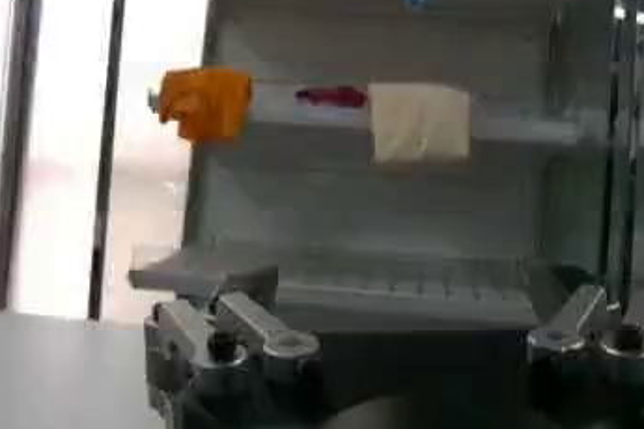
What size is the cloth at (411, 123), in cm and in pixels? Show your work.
True size ~ 19.6 cm
Edge pixels: (370, 123), (469, 123)
Size in the image = 469 - 370 = 99 px
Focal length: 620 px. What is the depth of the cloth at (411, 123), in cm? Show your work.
Depth = focal length * true size / size in the image = 620 * 19.6 / 99 = 122.7 cm
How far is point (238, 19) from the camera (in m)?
1.658
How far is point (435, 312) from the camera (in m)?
1.214
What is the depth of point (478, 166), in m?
1.583
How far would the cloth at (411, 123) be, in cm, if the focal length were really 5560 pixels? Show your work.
Depth = focal length * true size / size in the image = 5560 * 19.6 / 99 = 1100.8 cm
